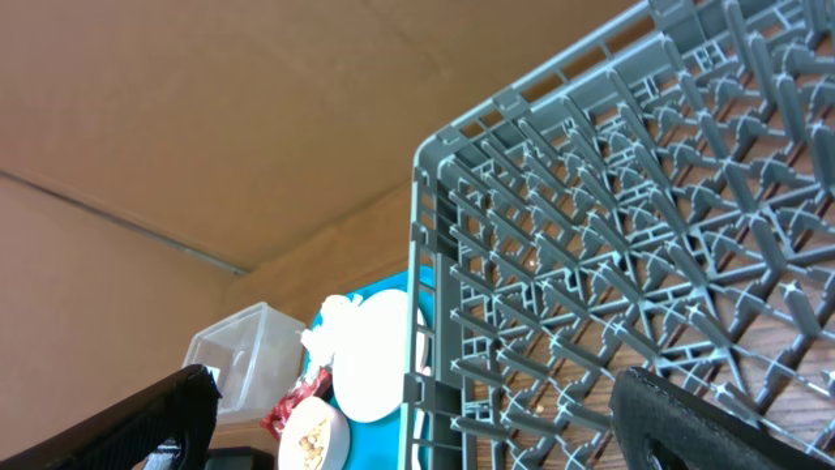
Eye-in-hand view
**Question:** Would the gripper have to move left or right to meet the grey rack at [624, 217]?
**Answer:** Right.

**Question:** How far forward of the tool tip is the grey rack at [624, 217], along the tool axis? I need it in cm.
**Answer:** 33.2 cm.

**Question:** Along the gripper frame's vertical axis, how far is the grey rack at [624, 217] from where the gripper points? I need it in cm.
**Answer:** 9.5 cm down.

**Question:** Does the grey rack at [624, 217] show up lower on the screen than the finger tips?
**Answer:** No.

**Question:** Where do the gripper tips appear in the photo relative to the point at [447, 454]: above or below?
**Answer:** Above.

